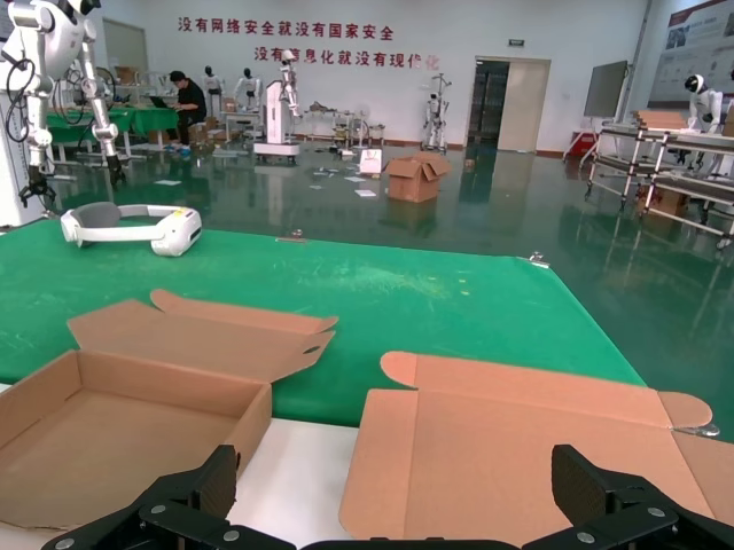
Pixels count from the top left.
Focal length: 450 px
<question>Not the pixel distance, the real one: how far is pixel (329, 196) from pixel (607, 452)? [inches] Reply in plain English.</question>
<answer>Taking depth into account, pixel (329, 196) and pixel (607, 452) are 176.1in apart.</answer>
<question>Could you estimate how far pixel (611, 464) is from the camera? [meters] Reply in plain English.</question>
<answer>The estimated depth of pixel (611, 464) from the camera is 0.366m.</answer>
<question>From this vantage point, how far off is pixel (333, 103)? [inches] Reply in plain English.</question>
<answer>In camera coordinates, pixel (333, 103) has a depth of 263.1in.</answer>
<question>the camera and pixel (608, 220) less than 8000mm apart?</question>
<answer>Yes</answer>
